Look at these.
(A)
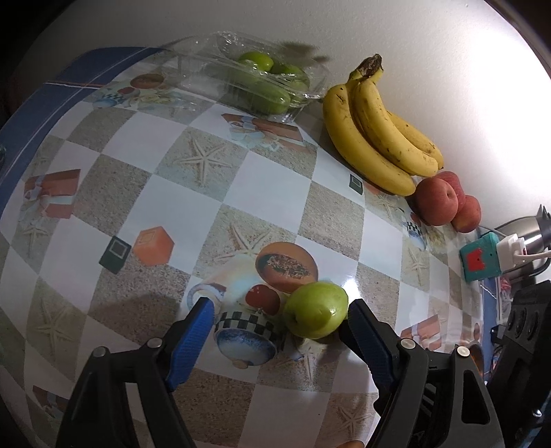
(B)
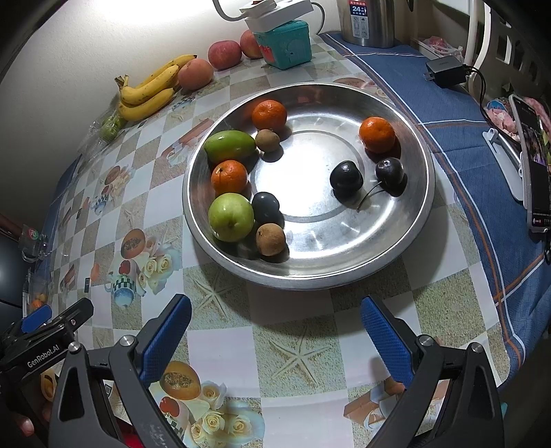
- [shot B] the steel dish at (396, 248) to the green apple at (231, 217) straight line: 119 mm.
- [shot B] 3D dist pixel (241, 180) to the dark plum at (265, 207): 40 mm.
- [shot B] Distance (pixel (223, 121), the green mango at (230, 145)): 50 mm.
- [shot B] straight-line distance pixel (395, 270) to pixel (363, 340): 61 mm.
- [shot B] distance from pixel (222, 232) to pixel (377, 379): 165 mm.
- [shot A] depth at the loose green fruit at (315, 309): 127 mm.
